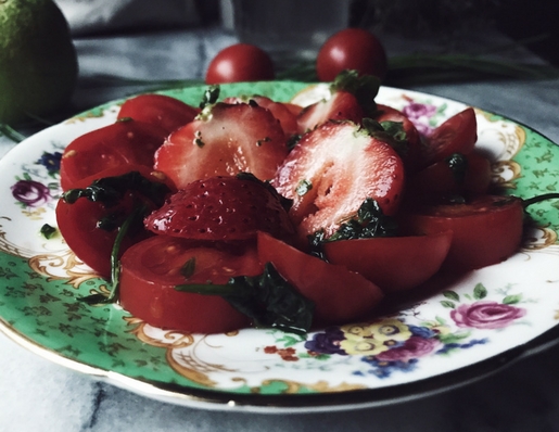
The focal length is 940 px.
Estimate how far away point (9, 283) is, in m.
0.248
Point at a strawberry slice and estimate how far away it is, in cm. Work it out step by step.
Position in the image: (223, 211)
Edge pixels: (144, 219), (284, 207)
Size in the image = sqrt((284 - 144)^2 + (219 - 207)^2) = 141 px
Physical size: about 3.8 cm
Depth = focal length * physical size / size in the image = 940 * 3.8 / 141 = 25.3 cm
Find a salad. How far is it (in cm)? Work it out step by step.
Position in the image: (278, 208)
Edge pixels: (56, 212), (525, 202)
Size in the image = sqrt((525 - 56)^2 + (212 - 202)^2) = 469 px
Physical size: about 13.3 cm
Depth = focal length * physical size / size in the image = 940 * 13.3 / 469 = 26.7 cm
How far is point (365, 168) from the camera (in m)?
0.266
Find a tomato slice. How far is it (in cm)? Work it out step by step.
Position in the image: (166, 274)
Edge pixels: (121, 281), (261, 272)
Size in the image = sqrt((261 - 121)^2 + (281 - 272)^2) = 140 px
Physical size: about 3.7 cm
Depth = focal length * physical size / size in the image = 940 * 3.7 / 140 = 24.8 cm
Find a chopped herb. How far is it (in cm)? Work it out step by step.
Position in the image: (263, 300)
Edge pixels: (176, 286), (313, 314)
Size in the image = sqrt((313 - 176)^2 + (314 - 286)^2) = 140 px
Physical size: about 3.6 cm
Depth = focal length * physical size / size in the image = 940 * 3.6 / 140 = 24.2 cm
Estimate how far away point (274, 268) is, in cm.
24.1
